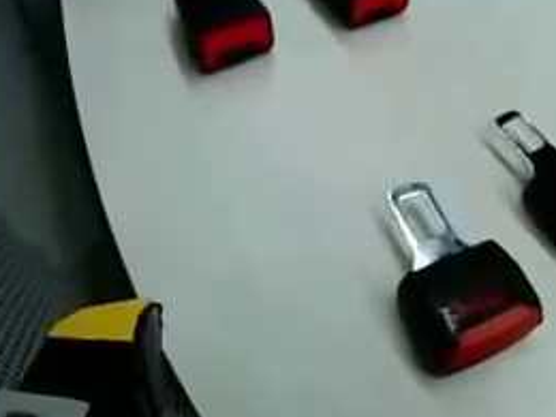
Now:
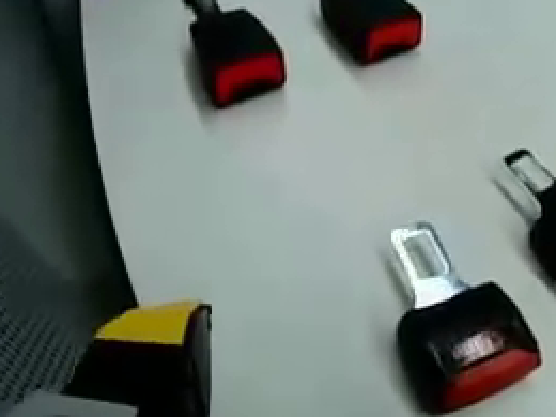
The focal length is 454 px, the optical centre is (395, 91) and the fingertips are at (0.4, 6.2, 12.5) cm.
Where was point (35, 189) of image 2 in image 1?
[19, 164]
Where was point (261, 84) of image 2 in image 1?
[249, 49]
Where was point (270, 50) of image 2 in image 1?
[257, 14]
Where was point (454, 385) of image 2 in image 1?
[457, 345]
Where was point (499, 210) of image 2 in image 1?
[492, 171]
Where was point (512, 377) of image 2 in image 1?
[515, 335]
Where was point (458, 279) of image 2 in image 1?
[456, 238]
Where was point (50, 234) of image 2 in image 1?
[35, 209]
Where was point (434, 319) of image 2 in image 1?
[434, 279]
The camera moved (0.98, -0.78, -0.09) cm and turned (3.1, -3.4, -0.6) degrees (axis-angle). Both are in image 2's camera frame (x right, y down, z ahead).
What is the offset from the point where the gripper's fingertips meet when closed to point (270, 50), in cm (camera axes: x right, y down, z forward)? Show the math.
Match in image 1: (257, 14)
Lens distortion: too large to triangulate
Depth by eye ≈ 27.1 cm
Right of the camera ≈ -7.7 cm
Down from the camera ≈ -2.5 cm
Offset = (right, down, depth) - fingertips = (-7.7, -2.5, 27.1) - (0.4, 6.2, 12.5) = (-8.1, -8.7, 14.6) cm
Between the fingers? no
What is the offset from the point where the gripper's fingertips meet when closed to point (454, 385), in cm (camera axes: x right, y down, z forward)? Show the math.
Match in image 1: (457, 345)
Lens distortion: large, but it has little effect on this depth
Corrected for the turn = (457, 345) rotated by (-3.1, 3.4, 0.6) degrees = (484, 382)
Parallax in x = 484 - 454 = 30 px
Pixels from centre = 484 - 395 = 89 px
Depth = (focal length * move right - pixels from centre * move ahead) / parallax = (454 * 0.98 - 89 * (-0.09)) / 30 = (444.92 - (-8.01)) / 30 = 452.93 / 30 = 15.1 cm
Right of the camera ≈ 2.3 cm
Down from the camera ≈ 11.6 cm
Offset = (right, down, depth) - fingertips = (2.3, 11.6, 15.1) - (0.4, 6.2, 12.5) = (1.9, 5.4, 2.6) cm
Between the fingers? no
